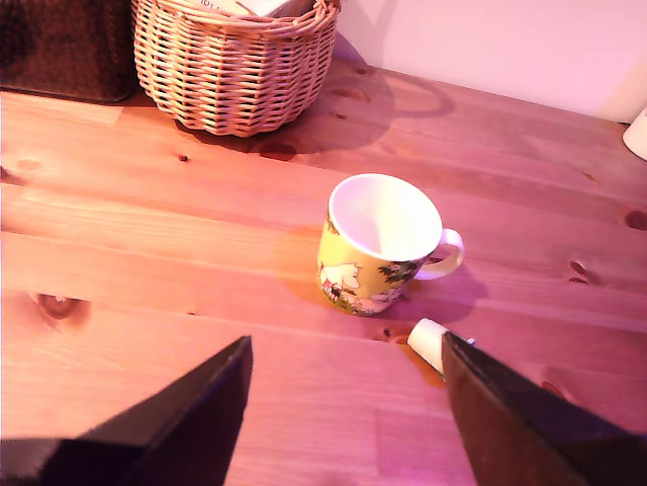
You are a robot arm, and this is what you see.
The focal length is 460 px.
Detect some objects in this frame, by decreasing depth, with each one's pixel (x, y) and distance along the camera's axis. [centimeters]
- small white cylinder: [635, 137], 60.6 cm
- wicker basket: [219, 73], 38.0 cm
- yellow mug: [379, 232], 37.6 cm

